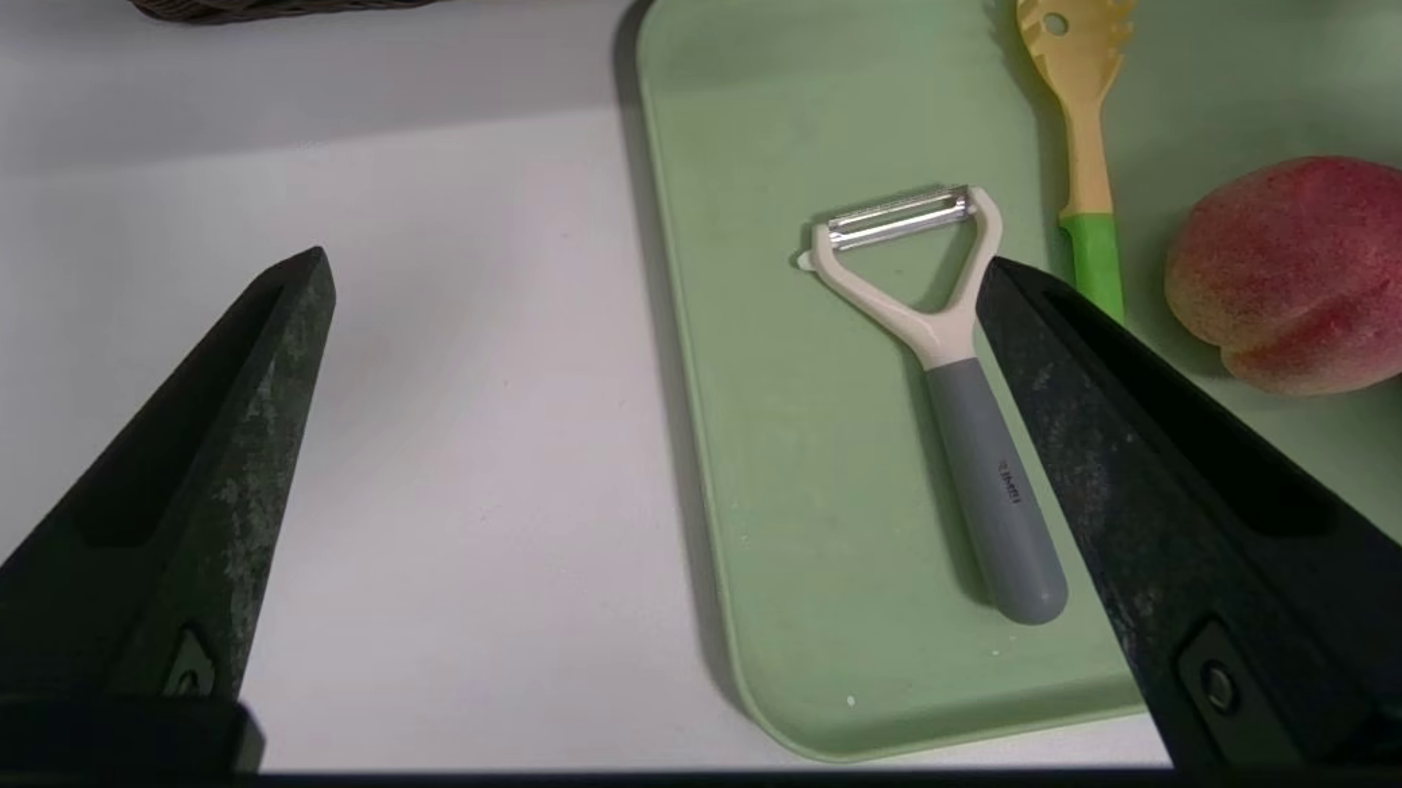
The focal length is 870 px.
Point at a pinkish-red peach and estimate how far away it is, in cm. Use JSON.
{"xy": [1310, 252], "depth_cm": 24.5}
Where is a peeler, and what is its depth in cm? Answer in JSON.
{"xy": [999, 502], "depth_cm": 27.0}
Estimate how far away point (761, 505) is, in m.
0.287
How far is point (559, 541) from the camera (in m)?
0.285
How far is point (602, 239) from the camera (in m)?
0.304
